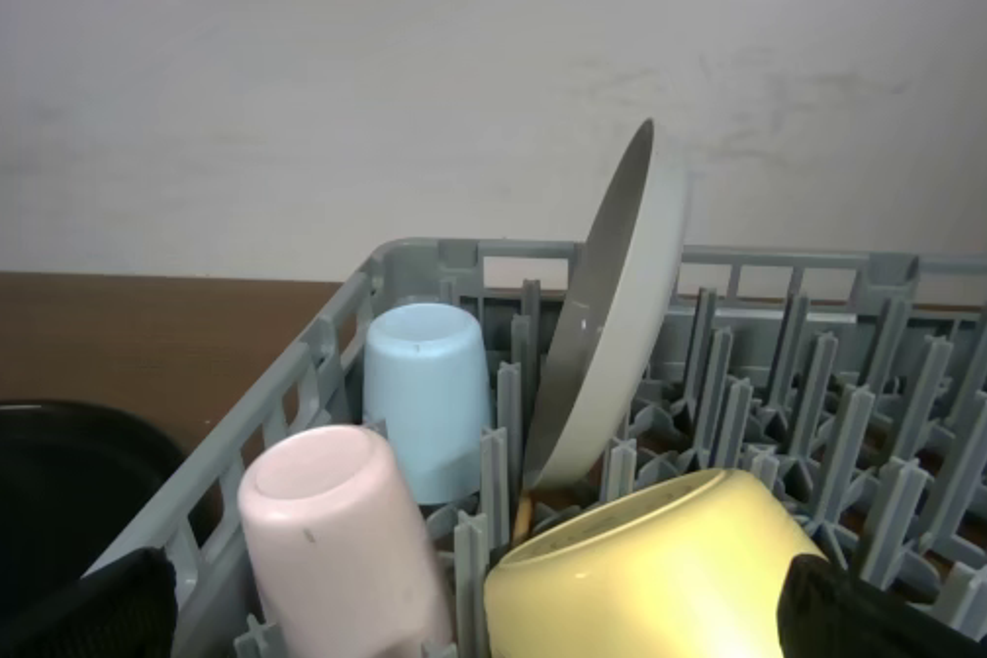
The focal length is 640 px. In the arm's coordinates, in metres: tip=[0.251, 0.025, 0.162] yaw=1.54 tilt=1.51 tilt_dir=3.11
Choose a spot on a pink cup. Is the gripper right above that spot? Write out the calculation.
Pink cup: pixel (343, 549)
Spot straight below the gripper: below the image
Offset right in the image ≈ -0.047 m
Offset up in the image ≈ 0.089 m
Image right, in the arm's axes = (cos(yaw), sin(yaw)) = (cos(1.54), sin(1.54)) = (0.031, 1.000)
Image up, in the arm's axes = (-sin(yaw), cos(yaw)) = (-1.000, 0.031)
Move = offset right × image right + offset up × image up = -0.047 × (0.031, 1.000) + 0.089 × (-1.000, 0.031) = (-0.090, -0.044) m
Target = tip + move = (0.251, 0.025) + (-0.090, -0.044) = (0.161, -0.019) m
Distance to move = √((-0.090)² + (-0.044)²) = 0.100 m
Lined up (within 0.02 m)? 0.100 ≥ 0.02, so no
